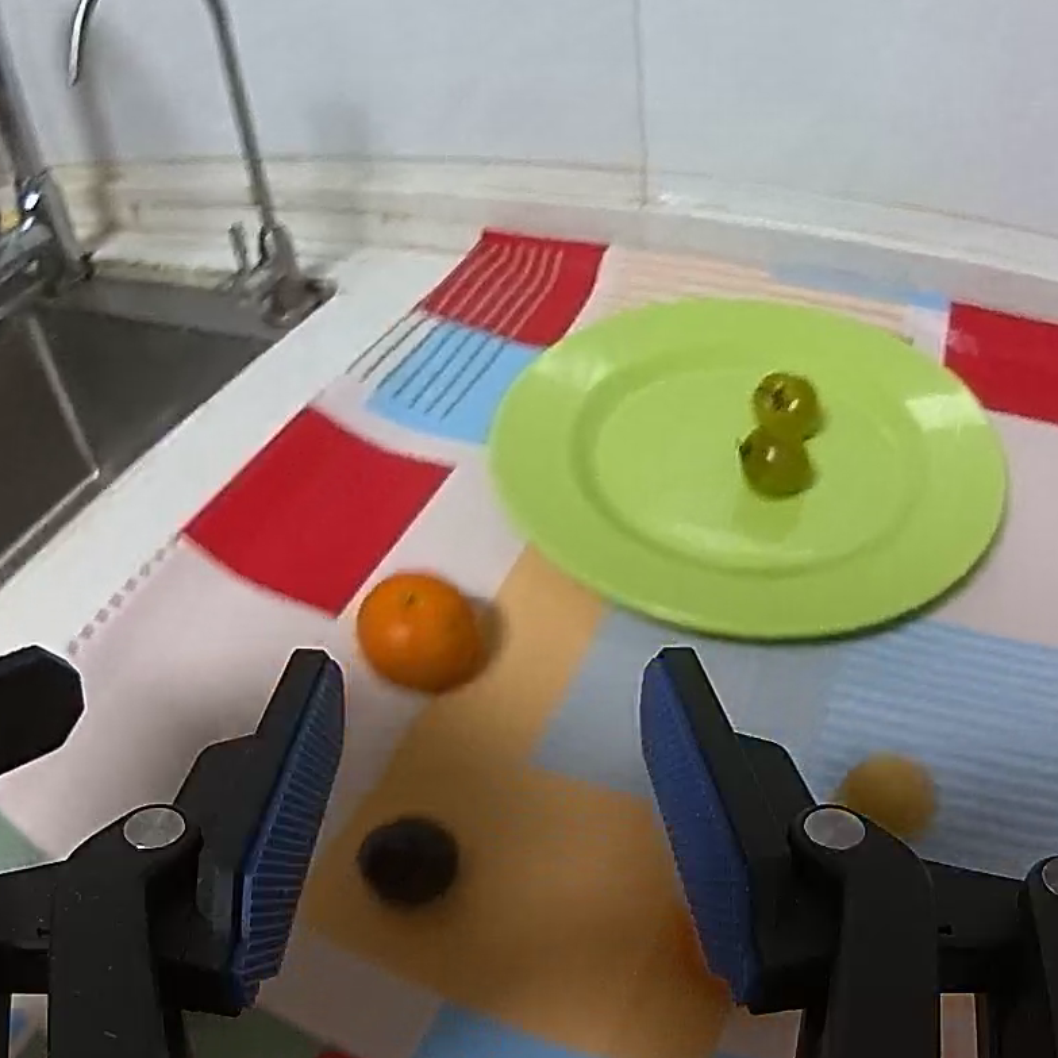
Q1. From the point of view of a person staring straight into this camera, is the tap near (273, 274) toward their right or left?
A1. right

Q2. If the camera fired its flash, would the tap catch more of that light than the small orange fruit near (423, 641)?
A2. no

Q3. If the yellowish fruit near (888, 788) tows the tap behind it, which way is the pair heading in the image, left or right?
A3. right

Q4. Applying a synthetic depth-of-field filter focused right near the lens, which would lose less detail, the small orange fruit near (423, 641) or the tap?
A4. the small orange fruit

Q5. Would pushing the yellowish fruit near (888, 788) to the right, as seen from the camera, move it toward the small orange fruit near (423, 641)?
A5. no

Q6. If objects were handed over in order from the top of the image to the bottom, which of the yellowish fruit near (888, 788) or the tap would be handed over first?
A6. the tap

